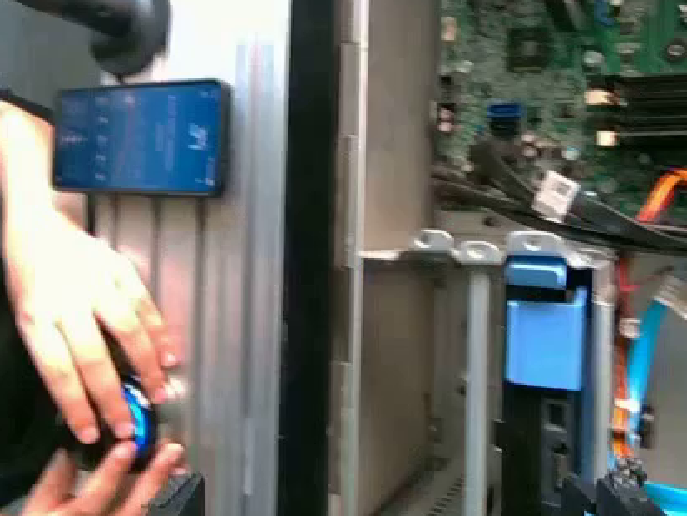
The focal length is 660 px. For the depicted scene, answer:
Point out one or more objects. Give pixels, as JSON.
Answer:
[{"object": "disk", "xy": [546, 340]}]

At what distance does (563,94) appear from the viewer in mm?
344

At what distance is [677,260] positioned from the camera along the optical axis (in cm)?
32.5

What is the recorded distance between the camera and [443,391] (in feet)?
1.291

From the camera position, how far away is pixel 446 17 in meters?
0.356

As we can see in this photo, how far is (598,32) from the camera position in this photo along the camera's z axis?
1.121 feet

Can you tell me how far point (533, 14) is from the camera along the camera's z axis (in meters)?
0.348

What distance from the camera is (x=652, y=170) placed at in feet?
1.121

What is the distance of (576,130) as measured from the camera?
1.128 feet
